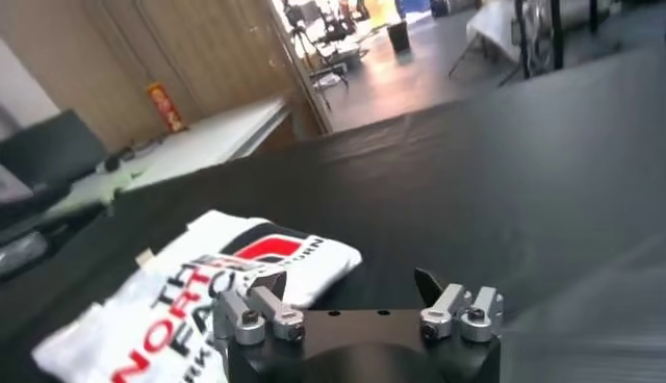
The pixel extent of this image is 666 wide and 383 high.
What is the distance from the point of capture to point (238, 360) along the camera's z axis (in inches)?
5.59

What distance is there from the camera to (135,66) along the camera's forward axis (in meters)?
1.551

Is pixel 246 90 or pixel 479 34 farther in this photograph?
pixel 479 34

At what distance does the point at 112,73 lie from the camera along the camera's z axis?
159.3 centimetres

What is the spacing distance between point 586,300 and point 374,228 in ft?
0.625

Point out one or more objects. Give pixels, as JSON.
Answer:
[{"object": "shirt", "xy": [199, 281]}]

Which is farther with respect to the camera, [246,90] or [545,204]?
[246,90]

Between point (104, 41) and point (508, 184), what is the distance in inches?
72.19

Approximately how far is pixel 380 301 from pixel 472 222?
0.368 ft

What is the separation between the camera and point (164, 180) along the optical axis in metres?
0.865

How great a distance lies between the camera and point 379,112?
3099 mm

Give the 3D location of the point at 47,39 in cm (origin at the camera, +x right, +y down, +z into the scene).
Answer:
(-130.2, -71.4, 153.6)

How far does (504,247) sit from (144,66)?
1732mm

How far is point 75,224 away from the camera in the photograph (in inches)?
34.35

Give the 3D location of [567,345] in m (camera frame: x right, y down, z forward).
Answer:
(0.135, 0.086, 0.197)

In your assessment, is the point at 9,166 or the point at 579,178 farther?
the point at 9,166

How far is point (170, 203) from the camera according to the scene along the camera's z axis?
2.299 ft

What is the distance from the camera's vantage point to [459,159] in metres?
0.400
